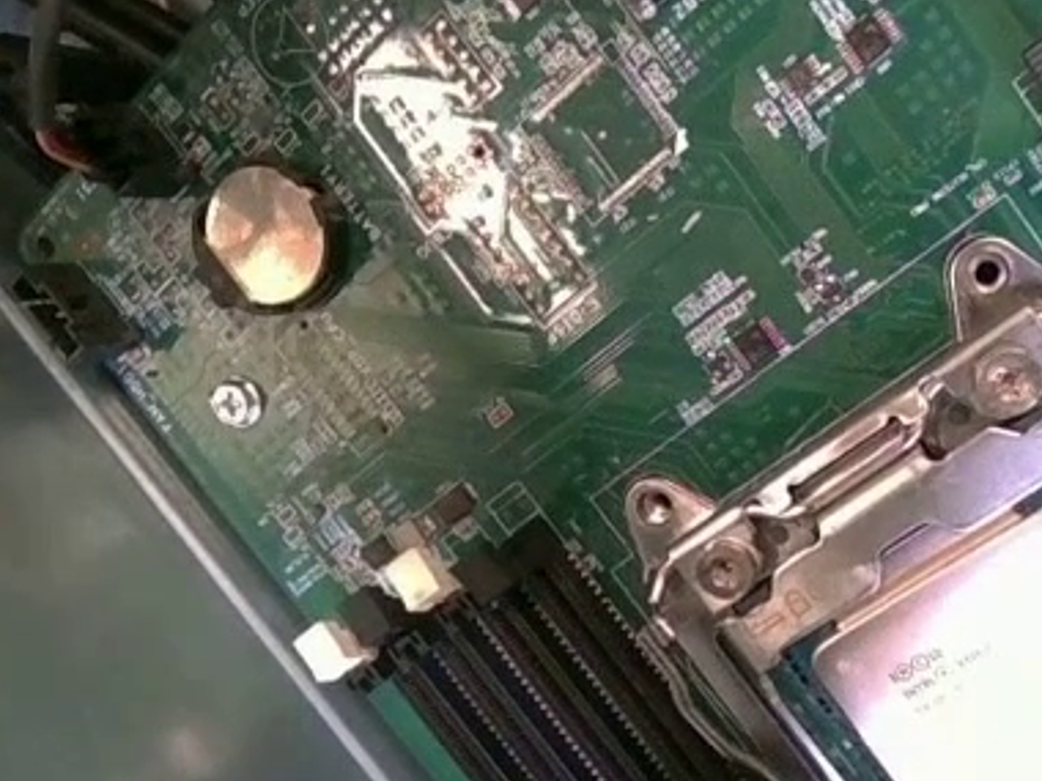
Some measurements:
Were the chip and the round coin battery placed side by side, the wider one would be the chip.
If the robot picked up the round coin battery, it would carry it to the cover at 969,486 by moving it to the right in the frame.
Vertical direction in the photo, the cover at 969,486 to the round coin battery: up.
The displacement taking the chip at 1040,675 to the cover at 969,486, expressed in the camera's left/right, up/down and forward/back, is 1.1 cm left, 2.5 cm up and 0.5 cm back.
